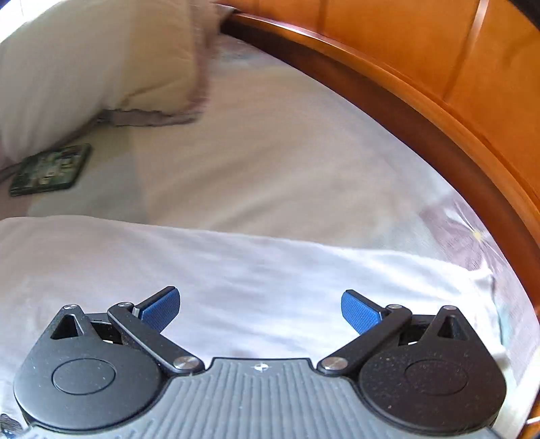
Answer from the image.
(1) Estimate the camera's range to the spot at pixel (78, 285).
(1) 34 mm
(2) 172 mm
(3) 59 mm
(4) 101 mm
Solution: (2)
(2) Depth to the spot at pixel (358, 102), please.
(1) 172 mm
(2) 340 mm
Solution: (2)
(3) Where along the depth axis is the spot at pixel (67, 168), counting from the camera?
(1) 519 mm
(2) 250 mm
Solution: (2)
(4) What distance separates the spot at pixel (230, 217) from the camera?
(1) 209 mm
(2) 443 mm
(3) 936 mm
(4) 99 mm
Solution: (1)
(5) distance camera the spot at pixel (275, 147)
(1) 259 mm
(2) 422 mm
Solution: (1)
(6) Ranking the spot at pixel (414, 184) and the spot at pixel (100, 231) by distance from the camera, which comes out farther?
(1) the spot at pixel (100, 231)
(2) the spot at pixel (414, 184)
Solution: (2)
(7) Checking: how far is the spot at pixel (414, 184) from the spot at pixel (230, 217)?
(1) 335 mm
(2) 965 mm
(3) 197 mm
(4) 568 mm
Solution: (3)
